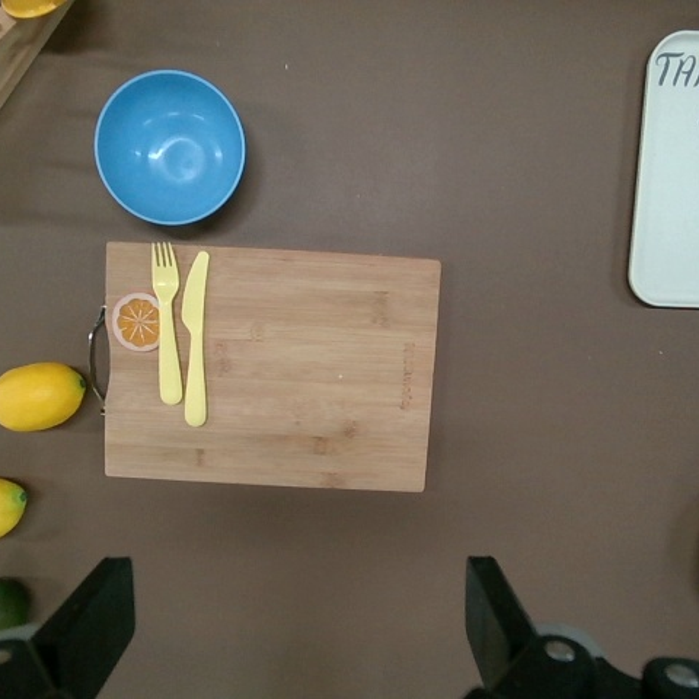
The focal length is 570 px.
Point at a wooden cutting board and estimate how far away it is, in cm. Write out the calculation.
Pixel: (321, 338)
Edge pixels: (109, 358), (431, 376)
Size in the image = √((431 − 109)² + (376 − 358)²) = 323 px
True size ≈ 32.2 cm
Depth = focal length × true size / size in the image = 570 × 32.2 / 323 = 56.8 cm
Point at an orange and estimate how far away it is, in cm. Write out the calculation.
Pixel: (136, 316)
Edge pixels: (135, 293), (135, 350)
Size in the image = 350 − 293 = 57 px
True size ≈ 5.6 cm
Depth = focal length × true size / size in the image = 570 × 5.6 / 57 = 56.0 cm
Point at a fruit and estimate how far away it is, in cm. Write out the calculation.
Pixel: (35, 396)
Edge pixels: (37, 363), (37, 430)
Size in the image = 430 − 363 = 67 px
True size ≈ 6.4 cm
Depth = focal length × true size / size in the image = 570 × 6.4 / 67 = 54.4 cm
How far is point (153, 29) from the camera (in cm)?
54.4
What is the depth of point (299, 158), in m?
0.559
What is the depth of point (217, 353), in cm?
56.3
